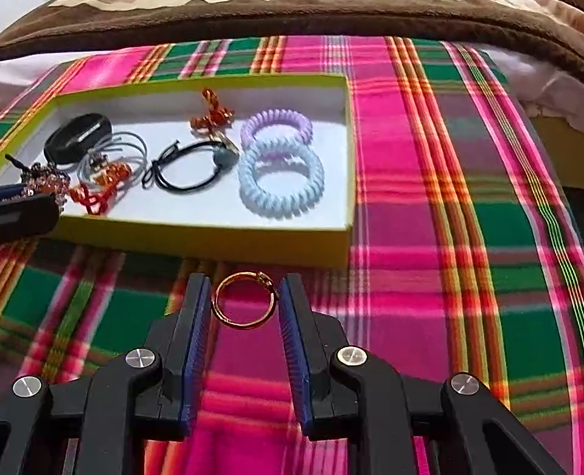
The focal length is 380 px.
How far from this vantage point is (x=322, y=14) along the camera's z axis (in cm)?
47.8

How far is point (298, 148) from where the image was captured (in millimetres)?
238

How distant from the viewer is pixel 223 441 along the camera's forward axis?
0.144 m

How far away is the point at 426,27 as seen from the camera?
1.480ft

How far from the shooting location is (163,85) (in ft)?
0.925

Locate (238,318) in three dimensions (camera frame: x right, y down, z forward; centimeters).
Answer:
(-2.6, 4.1, 18.2)

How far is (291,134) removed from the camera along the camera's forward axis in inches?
10.60

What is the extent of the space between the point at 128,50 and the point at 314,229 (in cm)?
40.2

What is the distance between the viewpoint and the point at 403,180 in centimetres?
23.3

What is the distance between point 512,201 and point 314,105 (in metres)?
0.164

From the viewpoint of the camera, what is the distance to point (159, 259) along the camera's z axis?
206 millimetres

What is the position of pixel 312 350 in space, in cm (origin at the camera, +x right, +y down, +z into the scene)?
(0.5, 2.6, 8.3)

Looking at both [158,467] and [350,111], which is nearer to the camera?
[158,467]

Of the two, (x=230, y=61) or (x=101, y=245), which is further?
(x=230, y=61)

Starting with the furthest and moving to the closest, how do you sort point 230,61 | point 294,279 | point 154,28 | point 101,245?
point 154,28 → point 230,61 → point 101,245 → point 294,279

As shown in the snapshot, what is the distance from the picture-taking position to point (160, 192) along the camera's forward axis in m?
0.238

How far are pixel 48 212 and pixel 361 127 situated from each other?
22.1 centimetres

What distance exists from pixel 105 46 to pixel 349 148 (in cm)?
55.0

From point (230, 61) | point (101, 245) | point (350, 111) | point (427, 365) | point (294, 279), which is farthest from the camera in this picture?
point (230, 61)

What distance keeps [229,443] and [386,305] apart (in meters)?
0.098

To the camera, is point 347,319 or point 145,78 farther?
point 145,78

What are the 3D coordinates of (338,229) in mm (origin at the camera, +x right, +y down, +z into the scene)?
(21, -3, 170)

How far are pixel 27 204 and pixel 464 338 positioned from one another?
0.701 ft
